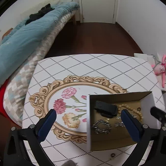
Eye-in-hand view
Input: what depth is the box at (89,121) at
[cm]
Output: 14
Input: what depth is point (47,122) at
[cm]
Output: 8
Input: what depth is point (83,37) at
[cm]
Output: 119
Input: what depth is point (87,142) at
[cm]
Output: 12
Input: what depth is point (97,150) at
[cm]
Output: 11
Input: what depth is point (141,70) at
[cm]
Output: 27
